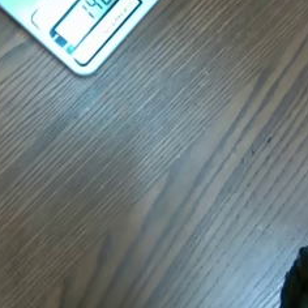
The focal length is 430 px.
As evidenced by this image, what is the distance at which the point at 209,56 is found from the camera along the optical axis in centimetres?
34.1

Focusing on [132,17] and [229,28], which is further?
[229,28]

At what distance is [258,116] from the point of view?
1.137 feet

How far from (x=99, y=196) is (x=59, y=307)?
9.2 centimetres

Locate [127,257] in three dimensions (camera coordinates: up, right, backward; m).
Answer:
(-0.081, -0.022, -0.337)

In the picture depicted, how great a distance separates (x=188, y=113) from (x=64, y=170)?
107 millimetres

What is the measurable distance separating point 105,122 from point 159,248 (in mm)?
107

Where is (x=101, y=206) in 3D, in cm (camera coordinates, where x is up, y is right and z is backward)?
(-4.1, -4.2, -33.4)

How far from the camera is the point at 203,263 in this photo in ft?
1.128

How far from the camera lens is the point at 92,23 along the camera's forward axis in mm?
313

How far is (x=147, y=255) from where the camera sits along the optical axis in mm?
339

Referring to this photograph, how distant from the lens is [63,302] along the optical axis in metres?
0.332

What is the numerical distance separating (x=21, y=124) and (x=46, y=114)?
21 mm

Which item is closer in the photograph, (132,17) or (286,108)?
(132,17)

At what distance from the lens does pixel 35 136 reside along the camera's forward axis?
1.071 ft

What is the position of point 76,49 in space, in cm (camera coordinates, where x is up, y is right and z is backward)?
(7.9, -5.9, -31.2)

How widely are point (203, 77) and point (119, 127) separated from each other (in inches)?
3.05

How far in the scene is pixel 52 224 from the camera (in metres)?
0.330

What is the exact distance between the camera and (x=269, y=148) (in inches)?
13.70

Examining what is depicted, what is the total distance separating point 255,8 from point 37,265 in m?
0.266
